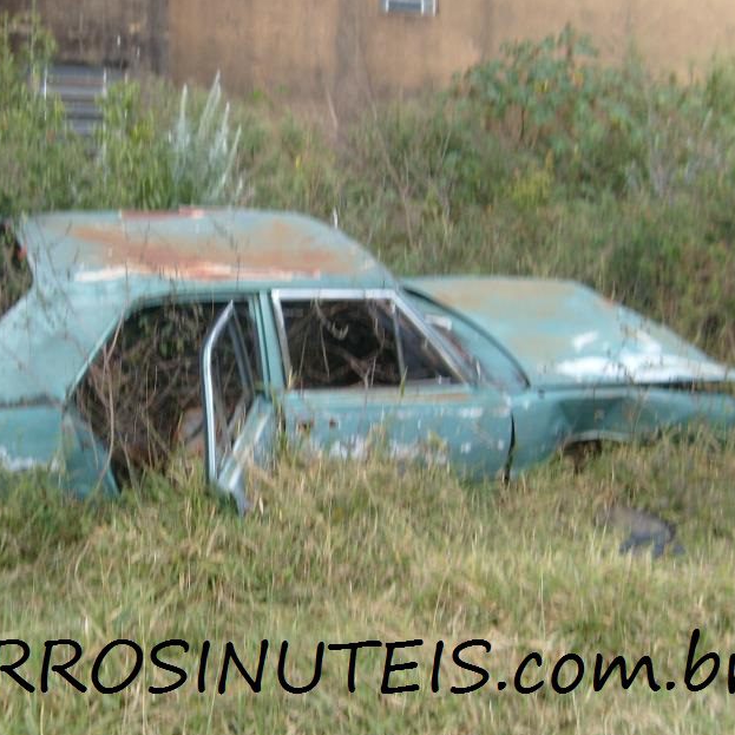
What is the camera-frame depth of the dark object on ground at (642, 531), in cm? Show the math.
Opposite edges: (603, 523), (676, 532)
Actual size across the line of sight ≈ 27.2 cm
Apparent size = √((676 − 603)² + (532 − 523)²) = 74 px
Focal length ≈ 1150 px
Depth = focal length × actual size / apparent size = 1150 × 27.2 / 74 = 422.7 cm
